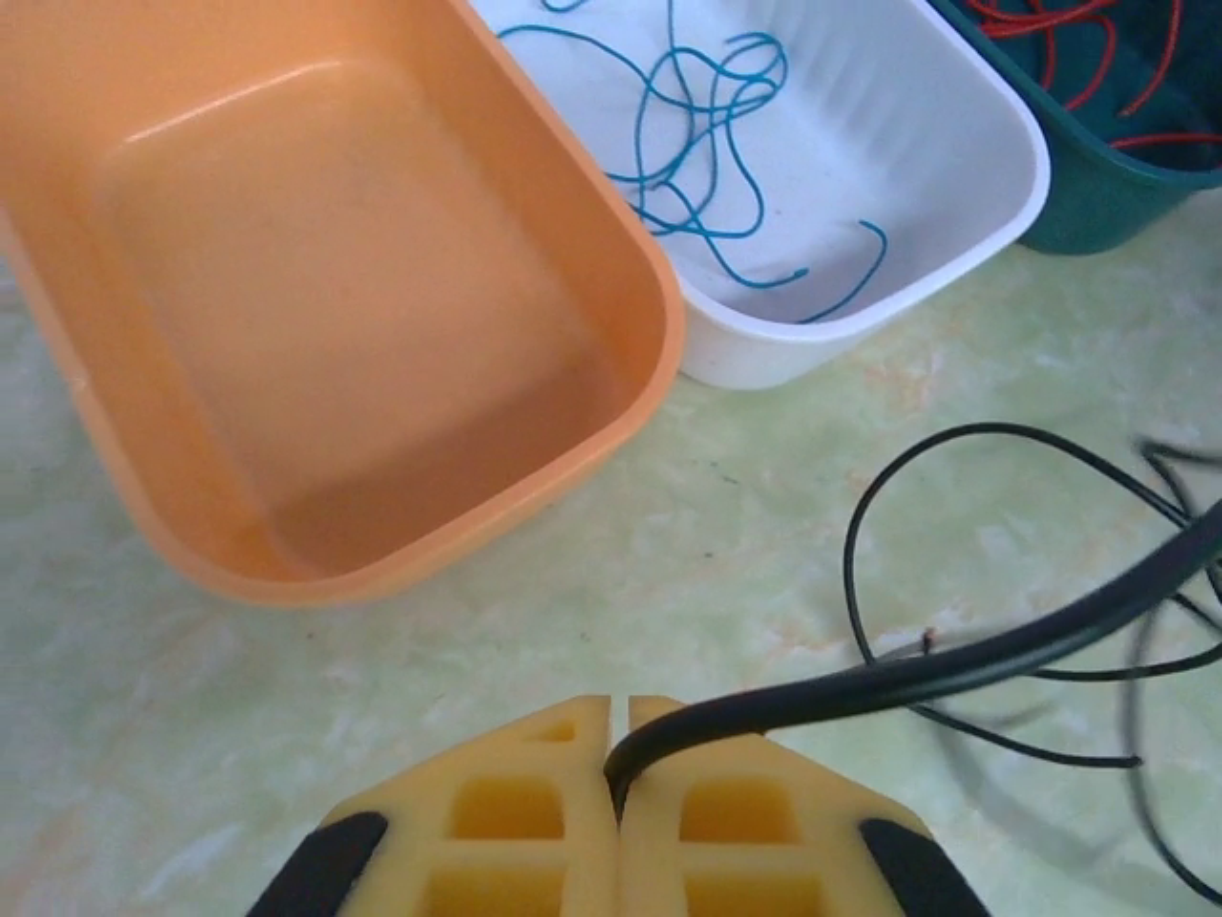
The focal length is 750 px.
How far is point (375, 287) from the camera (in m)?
0.287
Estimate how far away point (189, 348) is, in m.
0.270
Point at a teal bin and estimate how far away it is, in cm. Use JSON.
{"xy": [1110, 191], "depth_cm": 28.3}
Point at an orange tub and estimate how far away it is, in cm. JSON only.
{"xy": [354, 314], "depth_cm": 28.2}
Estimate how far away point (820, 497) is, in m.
0.281
